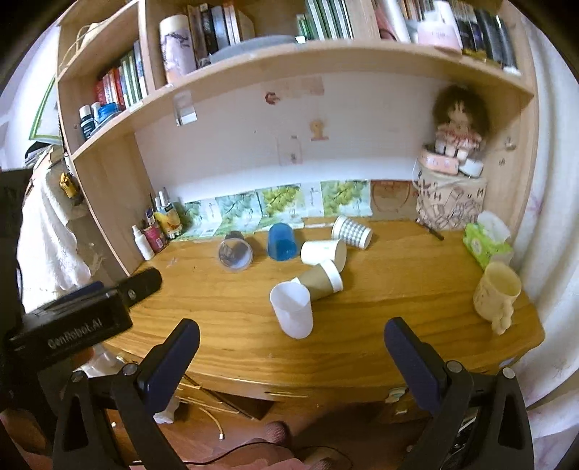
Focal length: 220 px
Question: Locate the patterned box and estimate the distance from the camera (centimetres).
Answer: (449,203), 49.5 cm

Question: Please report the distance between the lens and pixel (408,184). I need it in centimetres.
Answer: 63.0 cm

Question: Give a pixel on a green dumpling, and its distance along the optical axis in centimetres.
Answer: No green dumpling in view, so I can't say.

